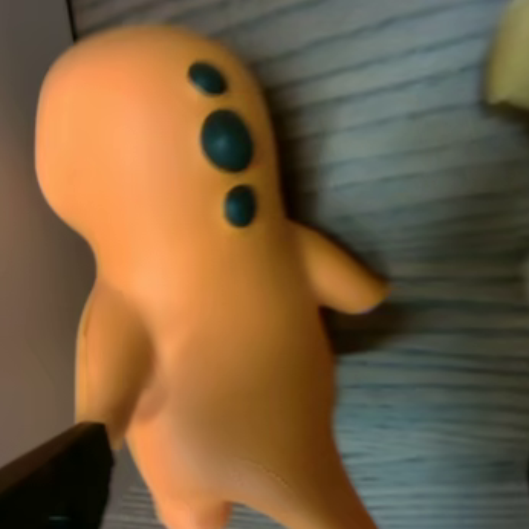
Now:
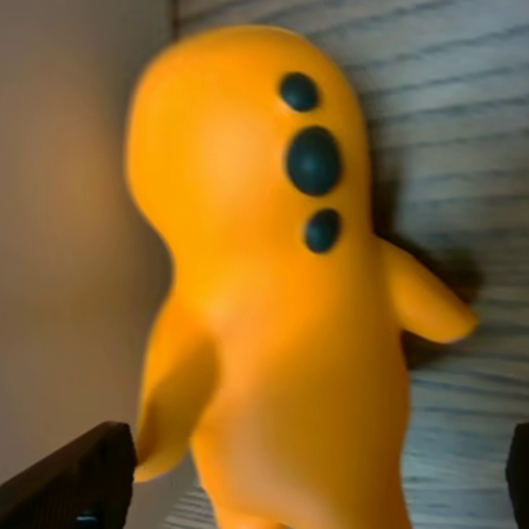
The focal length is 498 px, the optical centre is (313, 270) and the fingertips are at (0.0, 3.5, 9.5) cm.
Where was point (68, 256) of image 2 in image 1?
out of view
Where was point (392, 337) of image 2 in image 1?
[311, 311]
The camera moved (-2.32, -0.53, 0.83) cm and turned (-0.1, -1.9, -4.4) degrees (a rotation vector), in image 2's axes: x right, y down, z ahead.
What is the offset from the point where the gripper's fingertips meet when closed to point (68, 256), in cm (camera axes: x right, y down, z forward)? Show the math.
In image 1: out of view, so can't triangulate
Estimated depth: about 12.2 cm
Right of the camera = (x - centre x) * depth / focal length = (68 - 313) * 12.2 / 498 = -6.0 cm
Down from the camera = (y - centre y) * depth / focal length = (256 - 270) * 12.2 / 498 = -0.3 cm
From the fingertips = (right, down, depth) - fingertips = (-6.0, -0.3, 12.2) - (0.0, 3.5, 9.5) = (-6.0, -3.8, 2.7) cm
Would closing now pinch that exact spot? no
